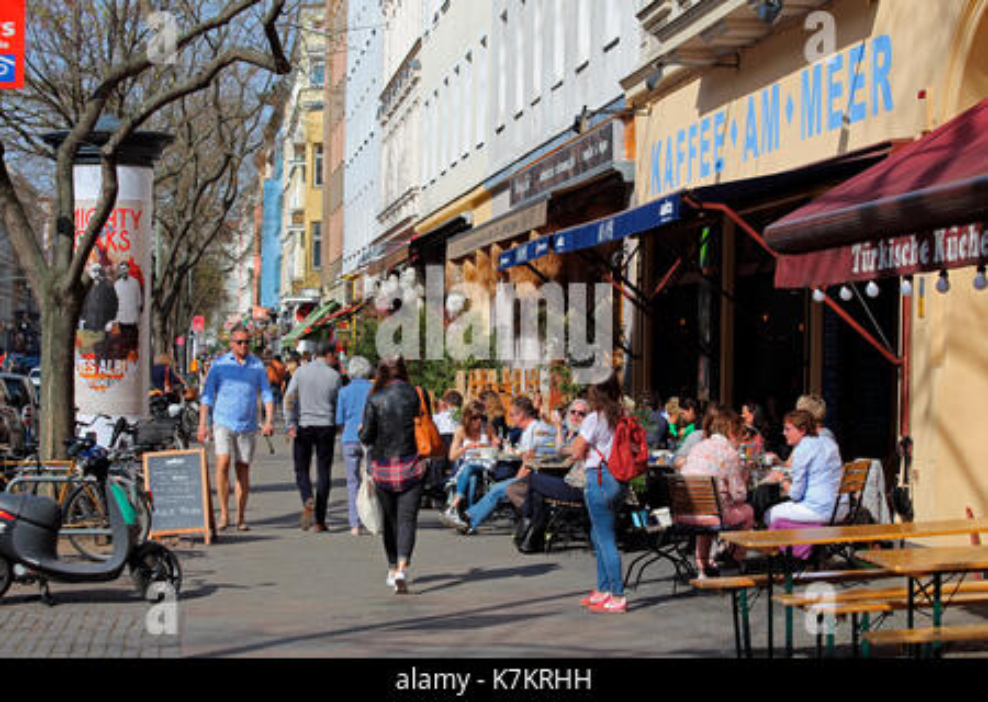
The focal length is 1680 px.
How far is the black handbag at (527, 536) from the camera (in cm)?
1486.7
